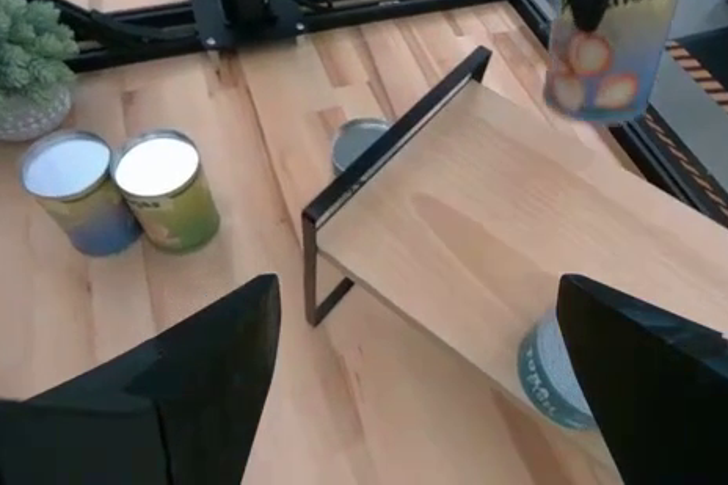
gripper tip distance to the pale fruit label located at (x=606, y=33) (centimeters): 24
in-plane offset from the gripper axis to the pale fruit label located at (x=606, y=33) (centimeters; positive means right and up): 12, 5
